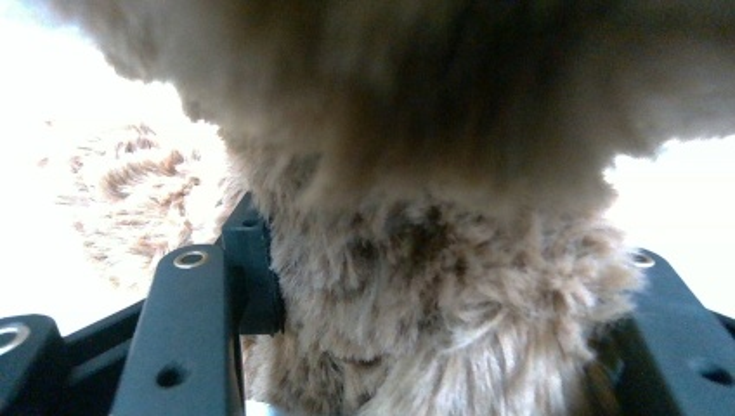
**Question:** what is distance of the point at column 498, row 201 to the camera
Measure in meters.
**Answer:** 0.061

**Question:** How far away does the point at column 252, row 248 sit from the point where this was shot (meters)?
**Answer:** 0.080

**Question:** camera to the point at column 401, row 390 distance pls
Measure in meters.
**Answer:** 0.067

